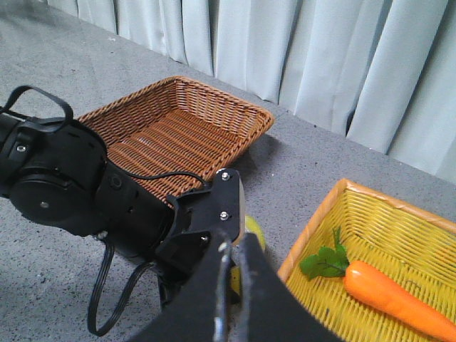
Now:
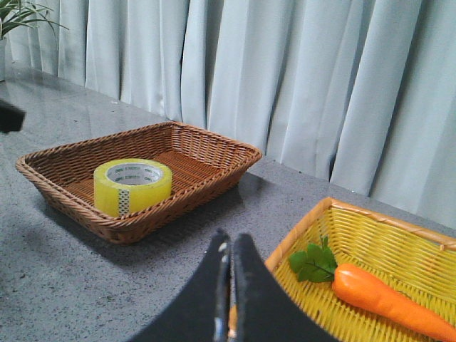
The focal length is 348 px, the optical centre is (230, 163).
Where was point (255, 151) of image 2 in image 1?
[266, 116]
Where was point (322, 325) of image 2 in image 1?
[330, 325]
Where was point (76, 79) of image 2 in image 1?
[68, 8]
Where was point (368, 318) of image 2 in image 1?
[376, 314]
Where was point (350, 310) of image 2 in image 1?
[359, 305]
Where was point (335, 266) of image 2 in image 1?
[347, 264]
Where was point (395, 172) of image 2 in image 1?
[418, 131]
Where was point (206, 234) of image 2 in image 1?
hidden
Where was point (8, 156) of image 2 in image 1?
hidden
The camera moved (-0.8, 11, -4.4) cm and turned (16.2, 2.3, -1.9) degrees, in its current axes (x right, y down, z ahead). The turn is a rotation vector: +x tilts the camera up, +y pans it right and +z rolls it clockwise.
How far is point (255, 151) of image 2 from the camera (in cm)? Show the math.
Same point in image 1: (266, 116)
Lens distortion: small
Corrected for the turn = (266, 116) rotated by (-16.2, -2.3, 1.9) degrees = (252, 216)
Shift in y = 216 - 151 = 65 px
Pixels from centre = 216 - 163 = 53 px
Depth = (focal length · move down - pixels from centre · move ahead) / shift = (348 · 11 - 53 · (-4.4)) / 65 = (3828 - (-233.2)) / 65 = 4061.2 / 65 = 62.5 cm
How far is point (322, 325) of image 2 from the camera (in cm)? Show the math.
Same point in image 1: (330, 325)
Lens distortion: small
Corrected for the turn = (330, 325) rotated by (-16.2, -2.3, 1.9) degrees = (325, 468)
Shift in y = 468 - 325 = 143 px
Pixels from centre = 468 - 163 = 305 px
Depth = (focal length · move down - pixels from centre · move ahead) / shift = (348 · 11 - 305 · (-4.4)) / 143 = (3828 - (-1342)) / 143 = 5170 / 143 = 36.2 cm
